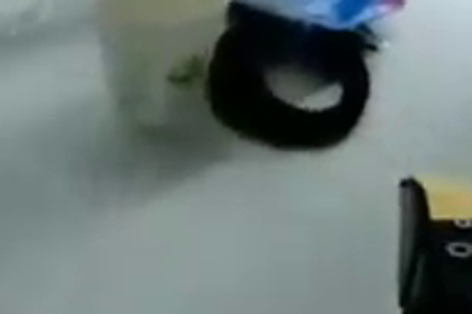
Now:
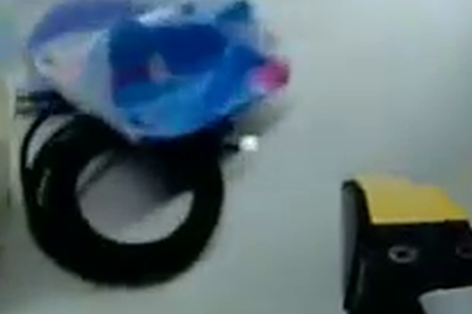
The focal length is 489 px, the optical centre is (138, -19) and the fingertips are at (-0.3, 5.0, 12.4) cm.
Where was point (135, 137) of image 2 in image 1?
[308, 24]
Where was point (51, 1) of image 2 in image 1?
out of view
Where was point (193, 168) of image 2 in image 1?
[340, 61]
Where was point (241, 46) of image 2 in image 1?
out of view
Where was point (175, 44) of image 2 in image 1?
out of view
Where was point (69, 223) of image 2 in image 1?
[252, 91]
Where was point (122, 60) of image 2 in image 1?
out of view
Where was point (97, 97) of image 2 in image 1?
out of view
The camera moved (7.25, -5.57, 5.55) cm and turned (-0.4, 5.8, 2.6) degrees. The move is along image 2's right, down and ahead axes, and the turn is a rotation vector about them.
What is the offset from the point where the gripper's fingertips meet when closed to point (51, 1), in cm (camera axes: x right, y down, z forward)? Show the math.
Same point in image 1: out of view, so can't triangulate
Depth by eye ≈ 36.8 cm
Right of the camera = (x - centre x) · depth / focal length = (51 - 138) · 36.8 / 489 = -6.5 cm
Down from the camera = (y - centre y) · depth / focal length = (1 - (-19)) · 36.8 / 489 = 1.5 cm
Offset = (right, down, depth) - fingertips = (-6.5, 1.5, 36.8) - (-0.3, 5.0, 12.4) = (-6.2, -3.5, 24.4) cm
Between the fingers? no
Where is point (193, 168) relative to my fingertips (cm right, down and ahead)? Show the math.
Same point in image 1: (340, 61)
Lens distortion: noticeable, but triangulation still works here
Without the rotation = (340, 61) rotated by (0.4, -5.8, -2.6) degrees = (287, 47)
Shift in y = 47 - 168 = -121 px
Pixels from centre = 47 - (-19) = 66 px
Depth = (focal length · move down - pixels from centre · move ahead) / shift = (489 · (-5.57) - 66 · 5.55) / (-121) = (-2723.73 - 366.3) / (-121) = -3090.03 / (-121) = 25.5 cm
Right of the camera ≈ 3.1 cm
Down from the camera ≈ 10.3 cm
Offset = (right, down, depth) - fingertips = (3.1, 10.3, 25.5) - (-0.3, 5.0, 12.4) = (3.4, 5.3, 13.1) cm
Between the fingers? no
